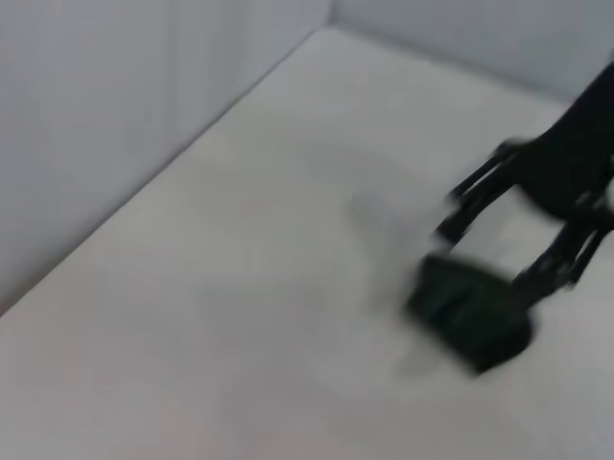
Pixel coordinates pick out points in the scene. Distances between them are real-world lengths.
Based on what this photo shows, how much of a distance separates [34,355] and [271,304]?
170mm

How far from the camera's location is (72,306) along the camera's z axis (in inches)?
16.95

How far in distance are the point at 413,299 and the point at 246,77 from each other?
30.8 cm

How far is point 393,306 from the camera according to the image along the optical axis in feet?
1.558

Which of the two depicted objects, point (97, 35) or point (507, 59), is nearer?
point (97, 35)

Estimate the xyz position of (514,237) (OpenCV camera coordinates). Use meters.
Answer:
(0.202, 0.004, 0.554)

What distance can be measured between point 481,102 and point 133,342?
50.5cm

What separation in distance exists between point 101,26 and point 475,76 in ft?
1.687

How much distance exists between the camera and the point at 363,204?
0.554 meters

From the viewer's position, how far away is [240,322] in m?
0.442

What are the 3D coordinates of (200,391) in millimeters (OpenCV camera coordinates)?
(-68, 108, 398)

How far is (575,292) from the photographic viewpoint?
0.516 metres

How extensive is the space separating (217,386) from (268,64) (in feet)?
1.293

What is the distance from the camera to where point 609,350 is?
47.7cm

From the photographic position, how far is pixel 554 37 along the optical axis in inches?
27.35

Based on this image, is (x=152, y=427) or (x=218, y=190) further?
(x=218, y=190)

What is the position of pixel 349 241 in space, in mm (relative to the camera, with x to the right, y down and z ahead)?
(44, 7, 518)

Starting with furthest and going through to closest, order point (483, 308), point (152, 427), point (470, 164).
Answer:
point (470, 164), point (483, 308), point (152, 427)

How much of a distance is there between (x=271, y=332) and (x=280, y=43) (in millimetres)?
365

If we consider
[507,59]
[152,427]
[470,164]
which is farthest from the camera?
[507,59]

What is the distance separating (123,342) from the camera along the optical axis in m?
0.416

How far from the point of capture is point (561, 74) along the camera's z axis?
721 millimetres
